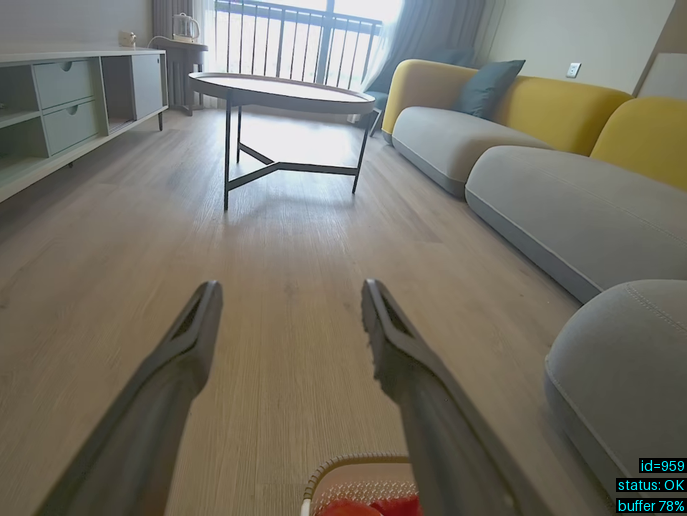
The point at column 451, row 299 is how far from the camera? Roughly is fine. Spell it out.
forty-four inches
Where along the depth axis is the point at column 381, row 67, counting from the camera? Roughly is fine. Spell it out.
one hundred twenty-nine inches
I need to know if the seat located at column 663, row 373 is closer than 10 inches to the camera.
no
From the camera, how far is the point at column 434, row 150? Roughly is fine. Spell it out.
eighty-two inches
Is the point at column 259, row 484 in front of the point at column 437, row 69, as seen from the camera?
yes
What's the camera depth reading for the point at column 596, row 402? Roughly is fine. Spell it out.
twenty-four inches
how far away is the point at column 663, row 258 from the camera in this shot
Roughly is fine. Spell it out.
thirty-six inches
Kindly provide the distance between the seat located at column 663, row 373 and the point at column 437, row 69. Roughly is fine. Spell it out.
one hundred one inches
